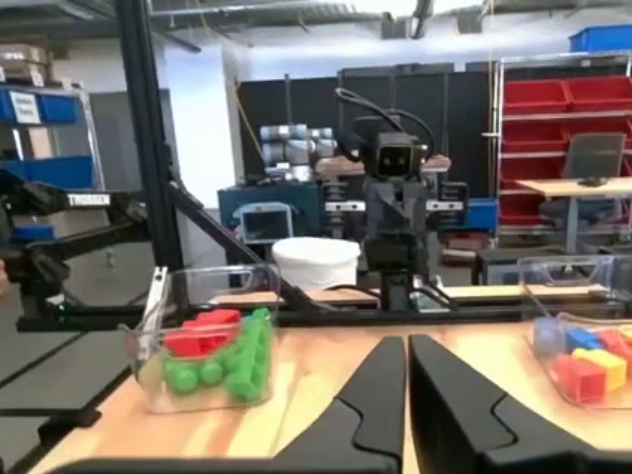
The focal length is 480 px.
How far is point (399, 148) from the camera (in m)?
0.59
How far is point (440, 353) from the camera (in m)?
0.10
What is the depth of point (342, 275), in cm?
230.7
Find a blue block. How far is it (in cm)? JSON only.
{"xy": [581, 338], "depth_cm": 51.4}
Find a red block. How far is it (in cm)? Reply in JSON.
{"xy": [581, 376], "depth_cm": 51.6}
